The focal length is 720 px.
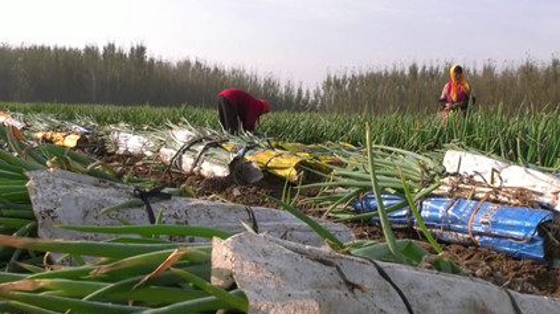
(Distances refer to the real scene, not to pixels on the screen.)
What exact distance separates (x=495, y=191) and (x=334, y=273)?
2.86 meters

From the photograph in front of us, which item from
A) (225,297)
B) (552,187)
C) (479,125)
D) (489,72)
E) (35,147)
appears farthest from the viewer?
(489,72)

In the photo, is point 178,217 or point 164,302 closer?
point 164,302

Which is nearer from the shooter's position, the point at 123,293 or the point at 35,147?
the point at 123,293

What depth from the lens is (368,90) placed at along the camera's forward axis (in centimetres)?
1625

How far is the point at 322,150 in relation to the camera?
6.60m

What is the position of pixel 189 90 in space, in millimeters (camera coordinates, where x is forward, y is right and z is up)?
(26975, -3352, 2456)

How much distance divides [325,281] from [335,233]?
1.40 metres

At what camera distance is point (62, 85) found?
26.8 meters

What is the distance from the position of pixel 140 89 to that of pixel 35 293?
26.0 meters

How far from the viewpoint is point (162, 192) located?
8.22 feet

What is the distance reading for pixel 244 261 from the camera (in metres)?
1.19

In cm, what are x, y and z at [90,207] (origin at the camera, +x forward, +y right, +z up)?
(231, -61, -16)

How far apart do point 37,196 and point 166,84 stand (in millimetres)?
25148

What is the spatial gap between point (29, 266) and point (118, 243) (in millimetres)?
287

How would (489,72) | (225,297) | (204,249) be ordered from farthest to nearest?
(489,72) > (204,249) > (225,297)

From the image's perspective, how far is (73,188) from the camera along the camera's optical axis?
233cm

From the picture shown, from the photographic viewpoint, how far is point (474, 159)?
5.00m

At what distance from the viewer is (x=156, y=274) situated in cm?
121

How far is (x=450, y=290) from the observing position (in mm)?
1406

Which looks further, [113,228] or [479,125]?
[479,125]

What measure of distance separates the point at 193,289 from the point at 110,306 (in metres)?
0.18

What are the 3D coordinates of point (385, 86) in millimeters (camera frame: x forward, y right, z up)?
(16109, 2344, 1549)
